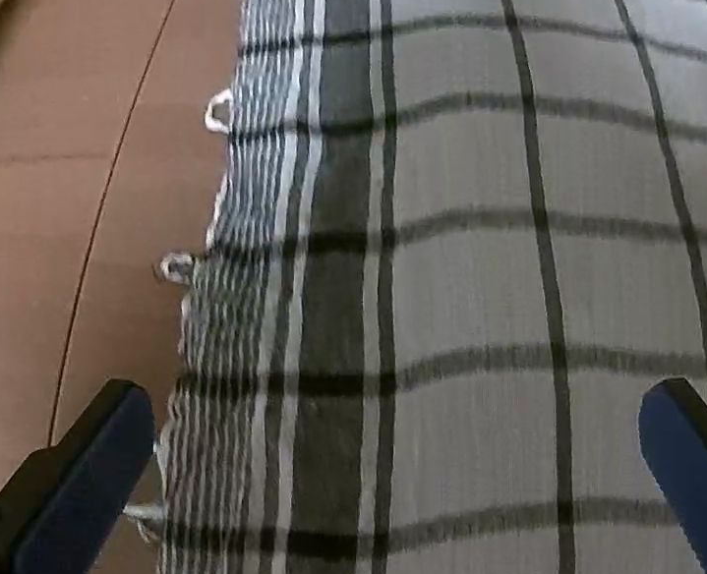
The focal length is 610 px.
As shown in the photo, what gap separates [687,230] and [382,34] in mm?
160

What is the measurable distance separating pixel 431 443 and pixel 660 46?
21.2 cm

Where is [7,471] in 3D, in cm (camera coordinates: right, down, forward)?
(-13.7, 7.6, 20.4)

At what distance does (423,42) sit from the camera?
255 millimetres

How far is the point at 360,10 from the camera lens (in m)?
0.27

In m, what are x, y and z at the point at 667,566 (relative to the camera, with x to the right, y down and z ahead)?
(0.100, 0.095, 0.164)

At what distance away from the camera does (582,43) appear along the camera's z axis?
0.25 meters

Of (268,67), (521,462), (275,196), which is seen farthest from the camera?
(268,67)

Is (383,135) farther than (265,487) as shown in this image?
Yes

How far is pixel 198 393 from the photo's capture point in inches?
8.04

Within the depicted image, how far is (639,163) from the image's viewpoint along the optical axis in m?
0.22

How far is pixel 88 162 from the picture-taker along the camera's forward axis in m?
0.26

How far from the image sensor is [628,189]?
21.8cm

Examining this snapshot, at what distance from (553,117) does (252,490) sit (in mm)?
184

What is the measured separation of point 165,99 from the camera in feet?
0.87

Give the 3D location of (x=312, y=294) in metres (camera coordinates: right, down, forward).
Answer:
(-0.015, 0.003, 0.214)

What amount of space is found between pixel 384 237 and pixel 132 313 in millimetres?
102

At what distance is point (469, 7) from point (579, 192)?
4.40 inches

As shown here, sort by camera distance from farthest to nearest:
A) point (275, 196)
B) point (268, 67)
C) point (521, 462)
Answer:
point (268, 67) → point (275, 196) → point (521, 462)

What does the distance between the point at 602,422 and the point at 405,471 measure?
67 mm

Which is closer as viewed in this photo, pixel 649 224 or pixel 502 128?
pixel 649 224

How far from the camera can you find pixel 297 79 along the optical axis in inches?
9.95

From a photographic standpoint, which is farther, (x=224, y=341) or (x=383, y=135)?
(x=383, y=135)
